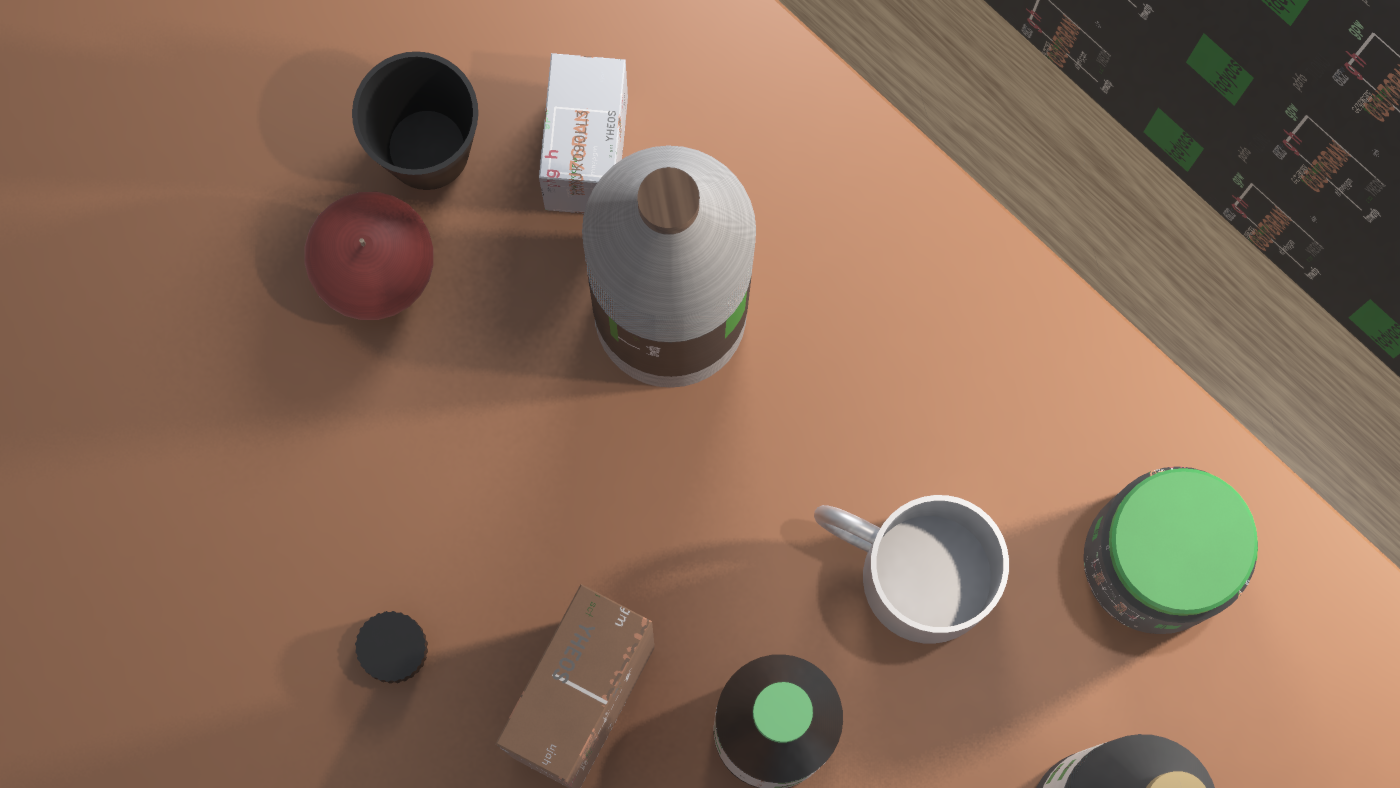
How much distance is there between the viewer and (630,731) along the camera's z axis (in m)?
1.823

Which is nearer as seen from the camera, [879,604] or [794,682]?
[794,682]

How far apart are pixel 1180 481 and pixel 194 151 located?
59.8cm

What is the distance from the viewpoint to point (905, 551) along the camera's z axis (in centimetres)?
183.6

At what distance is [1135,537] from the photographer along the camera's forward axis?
1.738 meters

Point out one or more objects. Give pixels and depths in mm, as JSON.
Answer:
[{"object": "cup", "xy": [417, 118], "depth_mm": 1872}]

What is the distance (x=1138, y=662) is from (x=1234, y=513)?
13.2 cm

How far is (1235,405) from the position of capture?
9.076ft

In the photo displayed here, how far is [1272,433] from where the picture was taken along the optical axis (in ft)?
9.065

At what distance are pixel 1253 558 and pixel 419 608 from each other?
46.8 centimetres

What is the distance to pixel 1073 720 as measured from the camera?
1.826 m

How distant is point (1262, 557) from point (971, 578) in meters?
0.167

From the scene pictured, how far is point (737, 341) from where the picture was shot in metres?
1.829

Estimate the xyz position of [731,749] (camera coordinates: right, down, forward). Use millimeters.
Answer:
(16, 186, 1684)

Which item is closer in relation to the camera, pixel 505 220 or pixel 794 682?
pixel 794 682

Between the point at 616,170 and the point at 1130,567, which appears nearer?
the point at 616,170

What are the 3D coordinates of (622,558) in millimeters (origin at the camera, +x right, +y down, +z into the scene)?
(-44, 94, 1838)

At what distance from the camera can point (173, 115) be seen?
1.876 meters
